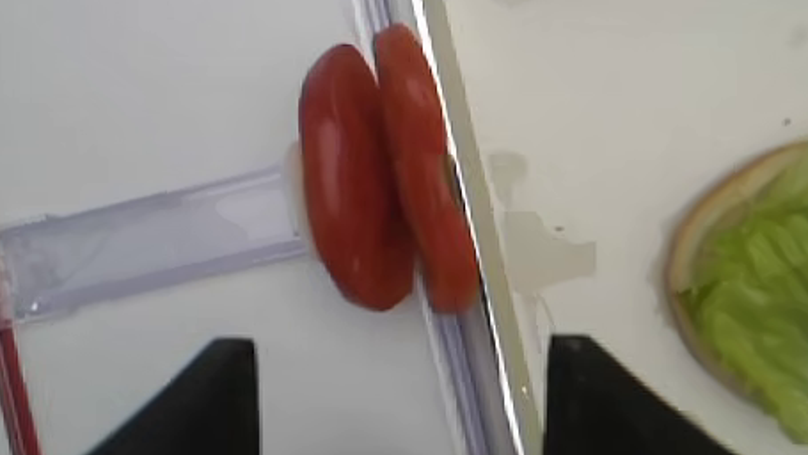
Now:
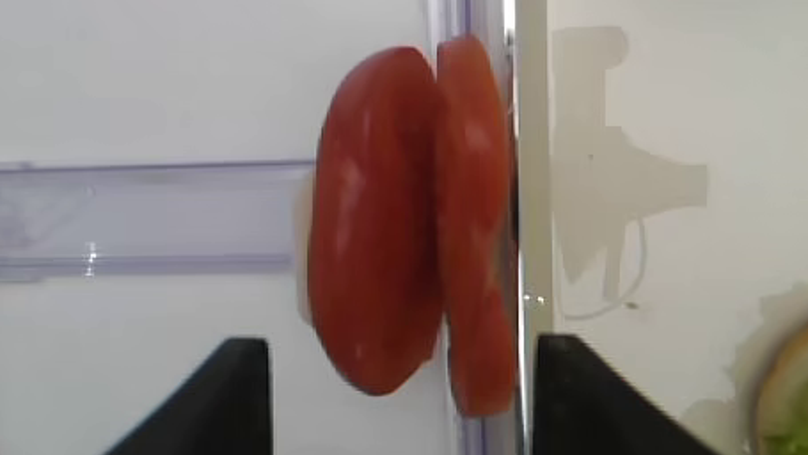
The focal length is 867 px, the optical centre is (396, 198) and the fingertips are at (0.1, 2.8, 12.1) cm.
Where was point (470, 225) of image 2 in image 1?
[421, 154]
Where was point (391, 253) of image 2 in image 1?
[366, 190]
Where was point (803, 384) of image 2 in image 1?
[695, 250]
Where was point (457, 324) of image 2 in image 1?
[426, 232]
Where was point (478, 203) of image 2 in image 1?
[425, 136]
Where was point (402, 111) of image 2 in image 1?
[355, 90]
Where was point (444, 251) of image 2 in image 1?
[404, 188]
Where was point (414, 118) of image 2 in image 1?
[364, 99]
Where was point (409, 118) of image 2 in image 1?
[361, 98]
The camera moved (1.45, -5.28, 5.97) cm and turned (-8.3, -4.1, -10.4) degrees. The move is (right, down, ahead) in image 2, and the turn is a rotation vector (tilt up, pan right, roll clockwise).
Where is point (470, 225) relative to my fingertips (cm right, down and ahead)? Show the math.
Same point in image 1: (421, 154)
Lens distortion: small
Corrected for the turn = (421, 154) rotated by (8.3, 4.1, 10.4) degrees = (503, 37)
Shift in y = 37 - 225 = -188 px
Pixels from centre = 37 - 198 = -161 px
Depth = (focal length * move down - pixels from centre * move ahead) / shift = (867 * (-5.28) - (-161) * 5.97) / (-188) = (-4577.76 - (-961.17)) / (-188) = -3616.59 / (-188) = 19.2 cm
Right of the camera = (x - centre x) * depth / focal length = (470 - 396) * 19.2 / 867 = 1.6 cm
Down from the camera = (y - centre y) * depth / focal length = (225 - 198) * 19.2 / 867 = 0.6 cm
From the fingertips = (right, down, depth) - fingertips = (1.6, 0.6, 19.2) - (0.1, 2.8, 12.1) = (1.5, -2.2, 7.1) cm
Would closing now pinch that exact spot? no
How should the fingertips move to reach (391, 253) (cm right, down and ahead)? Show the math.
Same point in image 1: (366, 190)
Lens distortion: small
Corrected for the turn = (366, 190) rotated by (8.3, 4.1, 10.4) degrees = (441, 64)
Shift in y = 64 - 253 = -189 px
Pixels from centre = 64 - 198 = -134 px
Depth = (focal length * move down - pixels from centre * move ahead) / shift = (867 * (-5.28) - (-134) * 5.97) / (-189) = (-4577.76 - (-799.98)) / (-189) = -3777.78 / (-189) = 20.0 cm
Right of the camera = (x - centre x) * depth / focal length = (391 - 396) * 20.0 / 867 = -0.1 cm
Down from the camera = (y - centre y) * depth / focal length = (253 - 198) * 20.0 / 867 = 1.3 cm
From the fingertips = (right, down, depth) - fingertips = (-0.1, 1.3, 20.0) - (0.1, 2.8, 12.1) = (-0.2, -1.5, 7.9) cm
Would closing now pinch that exact spot? no
